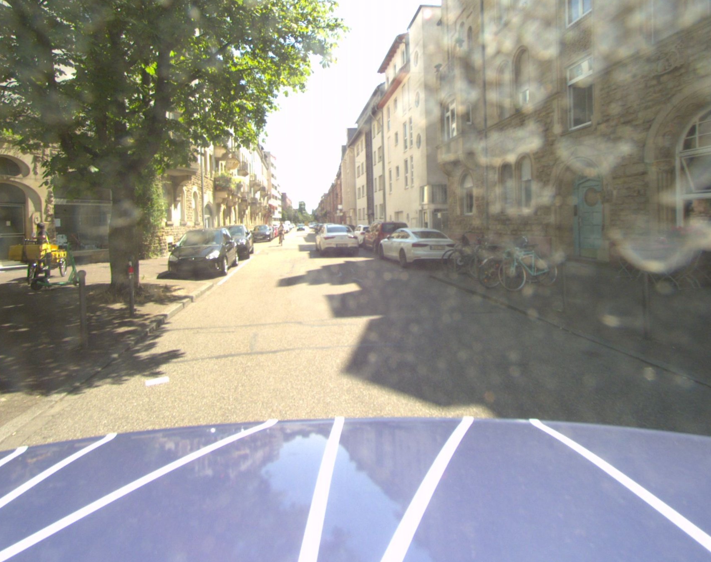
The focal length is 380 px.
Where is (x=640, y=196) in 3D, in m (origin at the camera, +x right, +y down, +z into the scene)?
(6.87, -2.08, 9.28)

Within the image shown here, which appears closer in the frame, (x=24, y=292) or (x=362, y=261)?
(x=24, y=292)

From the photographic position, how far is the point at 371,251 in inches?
794

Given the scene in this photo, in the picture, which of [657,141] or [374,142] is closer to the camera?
[657,141]

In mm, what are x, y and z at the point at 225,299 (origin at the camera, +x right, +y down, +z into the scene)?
(-3053, 421, 8889)

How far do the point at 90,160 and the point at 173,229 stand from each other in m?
13.2

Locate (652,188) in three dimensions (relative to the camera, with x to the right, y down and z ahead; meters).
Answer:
(6.93, -2.17, 8.95)

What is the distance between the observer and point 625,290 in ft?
26.9

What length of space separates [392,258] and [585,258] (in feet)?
20.3

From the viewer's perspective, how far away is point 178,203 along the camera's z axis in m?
20.4

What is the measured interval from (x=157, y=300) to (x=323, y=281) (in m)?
4.43

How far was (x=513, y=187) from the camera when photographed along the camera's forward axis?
14555mm

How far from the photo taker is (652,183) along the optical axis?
8.92 m

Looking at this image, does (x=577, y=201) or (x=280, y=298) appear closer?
(x=280, y=298)

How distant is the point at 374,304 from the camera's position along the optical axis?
315 inches

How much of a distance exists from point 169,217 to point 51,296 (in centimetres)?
1184

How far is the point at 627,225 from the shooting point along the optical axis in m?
9.77

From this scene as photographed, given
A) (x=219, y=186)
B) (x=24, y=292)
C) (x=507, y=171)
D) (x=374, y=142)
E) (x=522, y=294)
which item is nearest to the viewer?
(x=522, y=294)

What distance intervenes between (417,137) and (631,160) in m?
17.0

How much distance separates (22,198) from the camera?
1317 cm

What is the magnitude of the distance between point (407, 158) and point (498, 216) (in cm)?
1351

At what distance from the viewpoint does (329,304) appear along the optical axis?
26.4 feet

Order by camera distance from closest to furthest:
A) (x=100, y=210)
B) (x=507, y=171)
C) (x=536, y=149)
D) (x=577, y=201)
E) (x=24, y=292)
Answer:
(x=24, y=292) → (x=577, y=201) → (x=536, y=149) → (x=507, y=171) → (x=100, y=210)
